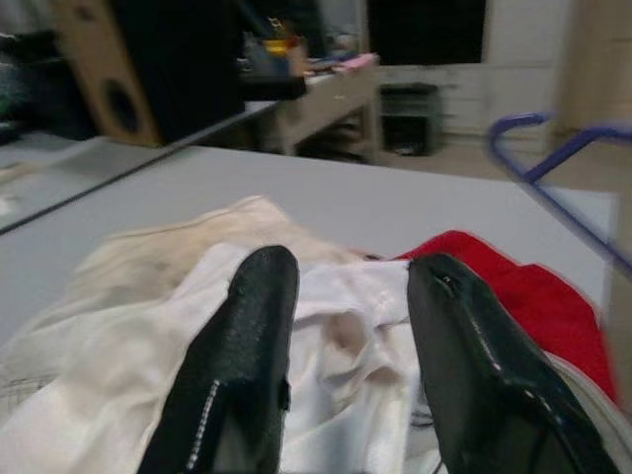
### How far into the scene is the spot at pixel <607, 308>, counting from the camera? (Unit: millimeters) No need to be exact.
340

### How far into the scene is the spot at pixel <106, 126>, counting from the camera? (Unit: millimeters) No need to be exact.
931

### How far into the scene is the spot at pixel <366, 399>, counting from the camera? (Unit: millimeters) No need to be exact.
208

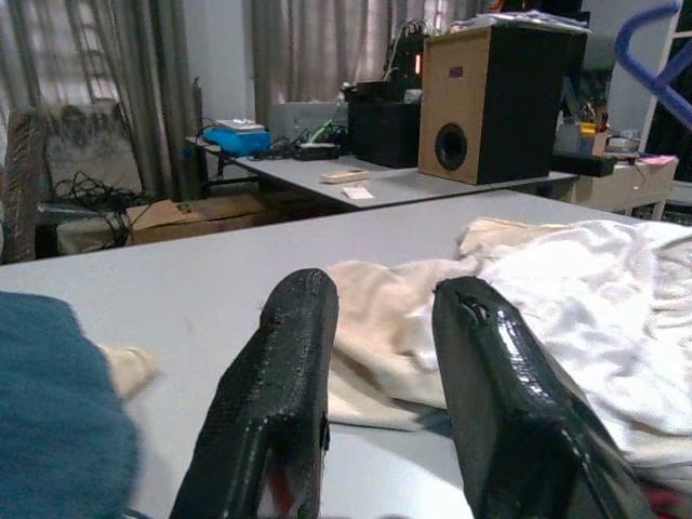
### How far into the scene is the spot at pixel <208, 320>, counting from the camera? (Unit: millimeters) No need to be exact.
427

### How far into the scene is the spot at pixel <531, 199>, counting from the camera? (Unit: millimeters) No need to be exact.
921

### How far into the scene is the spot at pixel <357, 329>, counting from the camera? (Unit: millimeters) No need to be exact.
345

